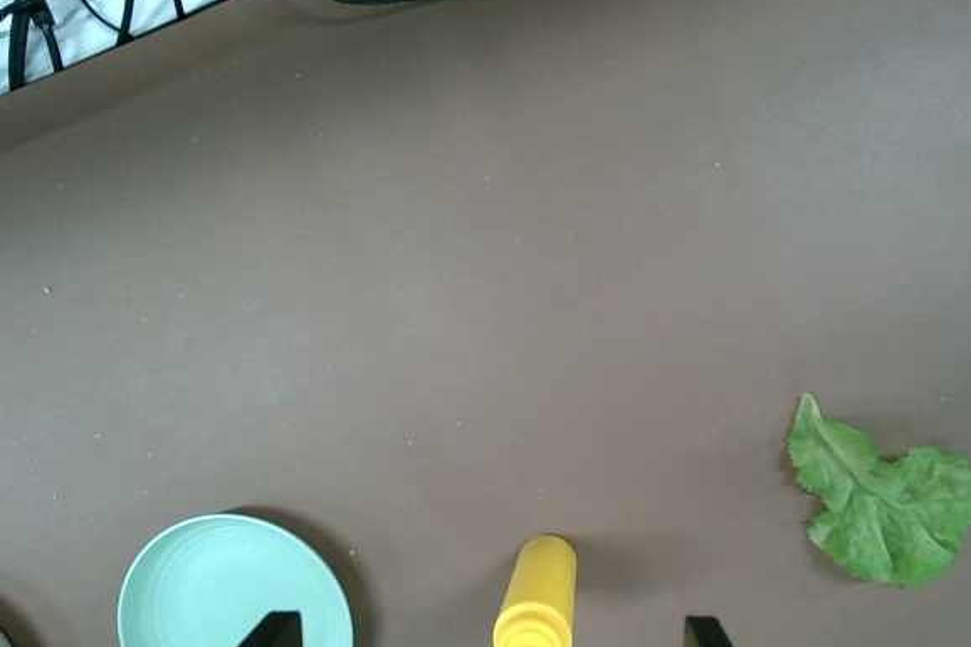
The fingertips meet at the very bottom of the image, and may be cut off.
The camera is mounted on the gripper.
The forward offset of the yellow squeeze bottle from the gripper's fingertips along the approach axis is 0.201 m.
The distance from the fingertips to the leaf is 0.429 m.
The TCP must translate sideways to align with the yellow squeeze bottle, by 0.007 m right.
